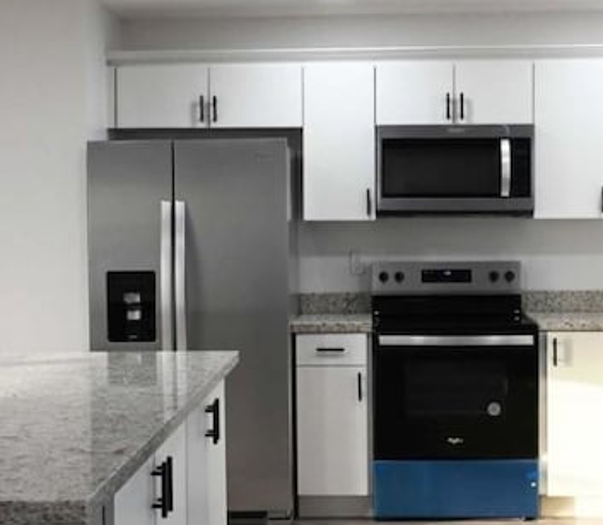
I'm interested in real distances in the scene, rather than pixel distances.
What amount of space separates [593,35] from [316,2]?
1356 mm

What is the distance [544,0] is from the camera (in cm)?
517

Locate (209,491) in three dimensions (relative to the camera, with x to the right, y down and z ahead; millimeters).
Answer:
(-271, 673, 3308)

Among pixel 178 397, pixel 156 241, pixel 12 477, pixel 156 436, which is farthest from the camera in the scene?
pixel 156 241

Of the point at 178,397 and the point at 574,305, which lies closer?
the point at 178,397

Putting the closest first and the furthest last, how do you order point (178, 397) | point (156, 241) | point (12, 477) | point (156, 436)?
point (12, 477), point (156, 436), point (178, 397), point (156, 241)

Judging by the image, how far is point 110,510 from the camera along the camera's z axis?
1951 mm

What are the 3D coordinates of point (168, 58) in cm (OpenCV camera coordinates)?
(-62, -94, 522)

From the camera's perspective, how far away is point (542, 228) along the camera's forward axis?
5.49 metres

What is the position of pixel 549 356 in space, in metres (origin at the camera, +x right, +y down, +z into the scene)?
(1.09, 0.41, 4.94)

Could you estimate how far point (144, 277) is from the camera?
4835 mm

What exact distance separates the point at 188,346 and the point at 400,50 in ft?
5.42

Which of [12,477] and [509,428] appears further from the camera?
[509,428]

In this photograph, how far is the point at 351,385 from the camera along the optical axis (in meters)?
4.98

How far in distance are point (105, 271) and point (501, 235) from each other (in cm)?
194

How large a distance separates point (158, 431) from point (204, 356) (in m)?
1.30

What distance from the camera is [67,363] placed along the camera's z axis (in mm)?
3538

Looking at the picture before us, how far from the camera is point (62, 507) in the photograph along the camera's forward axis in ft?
5.71

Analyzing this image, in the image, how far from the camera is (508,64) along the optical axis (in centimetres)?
514

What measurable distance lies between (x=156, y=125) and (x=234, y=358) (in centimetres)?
192

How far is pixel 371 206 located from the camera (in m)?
5.19

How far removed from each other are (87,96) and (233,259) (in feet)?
3.15
